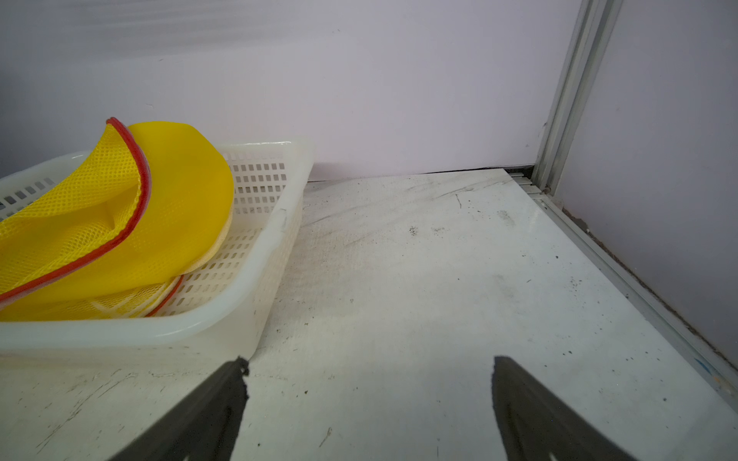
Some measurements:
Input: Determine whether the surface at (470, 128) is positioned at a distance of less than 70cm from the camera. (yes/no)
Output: yes
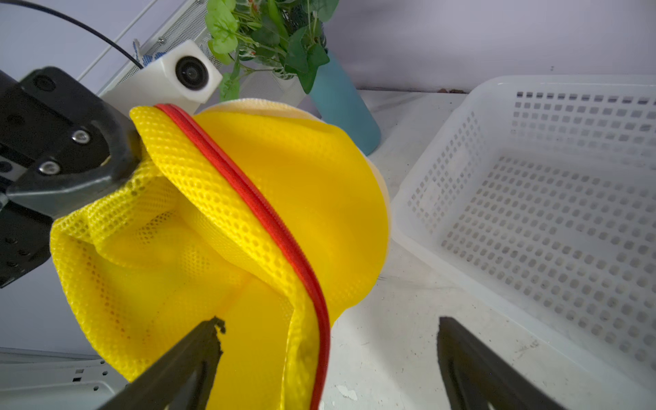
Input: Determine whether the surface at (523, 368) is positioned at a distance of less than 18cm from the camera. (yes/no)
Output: no
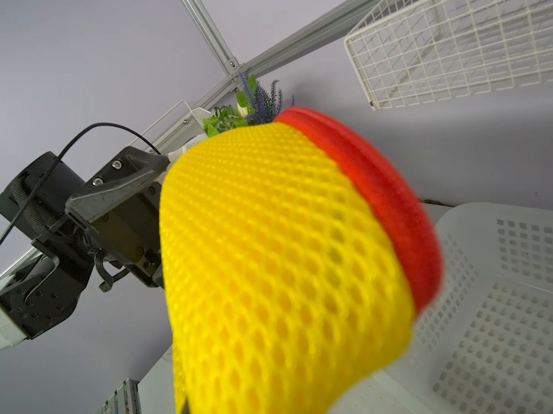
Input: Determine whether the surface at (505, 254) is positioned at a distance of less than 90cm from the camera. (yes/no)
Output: yes
